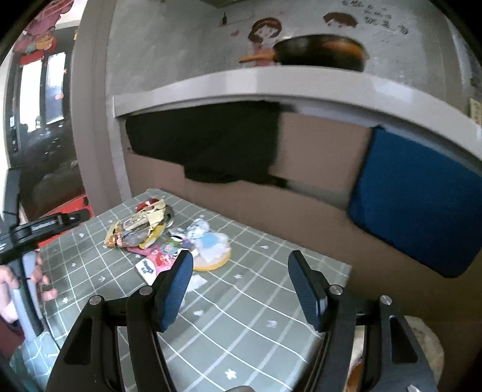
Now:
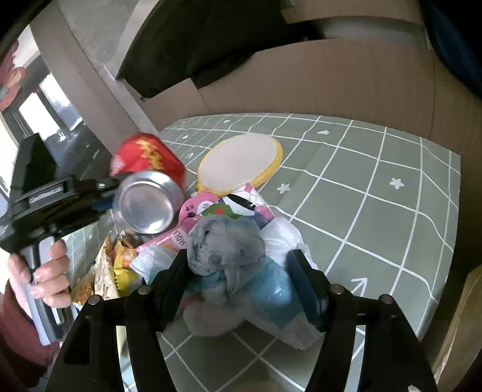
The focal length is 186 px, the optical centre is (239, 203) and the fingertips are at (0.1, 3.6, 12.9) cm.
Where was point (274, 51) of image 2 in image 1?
[252, 185]
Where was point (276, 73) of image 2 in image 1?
[247, 198]
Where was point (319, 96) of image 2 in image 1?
[270, 221]
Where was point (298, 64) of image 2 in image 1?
[263, 199]
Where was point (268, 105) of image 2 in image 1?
[233, 214]
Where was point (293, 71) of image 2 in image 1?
[258, 202]
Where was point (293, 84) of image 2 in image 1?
[255, 209]
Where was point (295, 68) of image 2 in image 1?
[260, 201]
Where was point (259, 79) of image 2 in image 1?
[234, 197]
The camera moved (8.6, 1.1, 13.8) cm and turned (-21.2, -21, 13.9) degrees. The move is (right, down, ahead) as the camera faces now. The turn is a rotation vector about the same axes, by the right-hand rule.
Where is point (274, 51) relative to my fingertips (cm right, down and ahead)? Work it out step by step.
Match in image 1: (252, 185)
Lens distortion: too large to triangulate
Depth ≈ 18.6 cm
Right of the camera ≈ 4.8 cm
Down from the camera ≈ -20.7 cm
Offset = (right, down, depth) - fingertips = (4.8, -20.7, 18.6) - (0.1, 3.6, 12.9) = (4.7, -24.3, 5.7) cm
Would the fingertips close on that exact spot? no
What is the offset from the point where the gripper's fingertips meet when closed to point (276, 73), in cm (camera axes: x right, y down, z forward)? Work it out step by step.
Match in image 1: (247, 198)
Lens distortion: too large to triangulate
Depth ≈ 21.6 cm
Right of the camera ≈ 5.4 cm
Down from the camera ≈ -18.8 cm
Offset = (right, down, depth) - fingertips = (5.4, -18.8, 21.6) - (0.1, 3.6, 12.9) = (5.3, -22.4, 8.7) cm
Would the fingertips close on that exact spot? no
